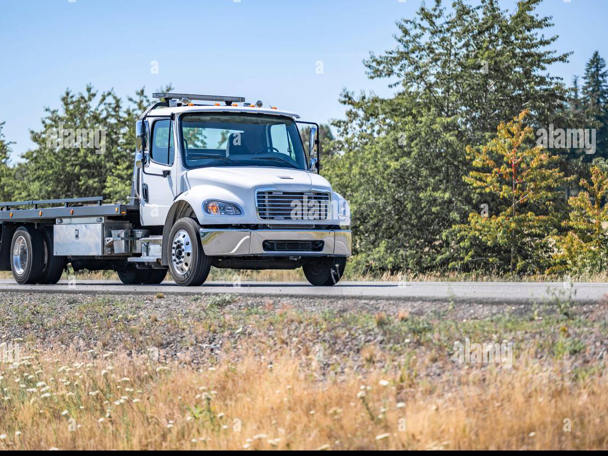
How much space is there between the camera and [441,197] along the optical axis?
30.8 meters

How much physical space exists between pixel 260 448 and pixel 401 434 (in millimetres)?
1200

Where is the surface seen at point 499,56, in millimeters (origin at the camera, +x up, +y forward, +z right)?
(7209, 37427, 8253)

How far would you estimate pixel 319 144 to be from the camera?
14.9 m

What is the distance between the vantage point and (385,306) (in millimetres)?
10203

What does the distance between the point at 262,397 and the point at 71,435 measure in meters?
2.39

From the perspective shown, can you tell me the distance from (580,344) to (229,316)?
4511 mm

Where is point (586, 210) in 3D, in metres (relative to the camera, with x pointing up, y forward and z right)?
(0.61, 31.83, 10.15)

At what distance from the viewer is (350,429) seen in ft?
22.8

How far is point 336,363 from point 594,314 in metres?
2.57

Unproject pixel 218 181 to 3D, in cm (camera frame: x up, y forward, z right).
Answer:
(71, 1374, -132)

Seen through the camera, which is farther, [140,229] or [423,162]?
[423,162]

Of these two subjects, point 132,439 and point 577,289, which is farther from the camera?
point 577,289

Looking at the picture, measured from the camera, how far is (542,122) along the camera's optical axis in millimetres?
41539

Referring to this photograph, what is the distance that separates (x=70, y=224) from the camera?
673 inches

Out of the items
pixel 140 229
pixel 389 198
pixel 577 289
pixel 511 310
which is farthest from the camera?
pixel 389 198

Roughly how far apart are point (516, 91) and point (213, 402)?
1303 inches

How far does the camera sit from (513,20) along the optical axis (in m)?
38.5

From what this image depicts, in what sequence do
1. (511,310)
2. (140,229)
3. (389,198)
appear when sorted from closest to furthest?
(511,310) → (140,229) → (389,198)

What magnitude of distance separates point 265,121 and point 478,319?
6934 millimetres

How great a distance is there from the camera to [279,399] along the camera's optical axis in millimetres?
7761

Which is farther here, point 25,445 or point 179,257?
point 179,257

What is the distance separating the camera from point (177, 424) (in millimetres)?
8318
